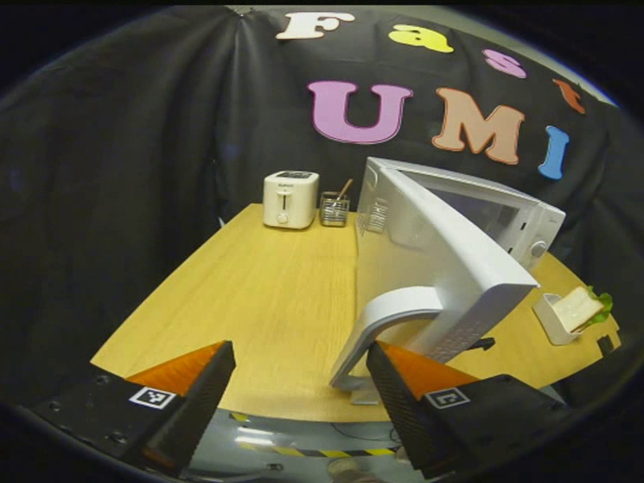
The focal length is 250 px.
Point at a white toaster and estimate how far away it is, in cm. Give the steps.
Position in the image: (290, 186)
Edges: (263, 199), (316, 199)
Apparent span = 316 - 263 = 53 px
Real span: about 12.9 cm
Depth = focal length * real span / apparent span = 250 * 12.9 / 53 = 60.8 cm
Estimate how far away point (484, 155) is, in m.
0.602
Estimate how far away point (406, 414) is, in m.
0.074
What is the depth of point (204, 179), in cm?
75.0
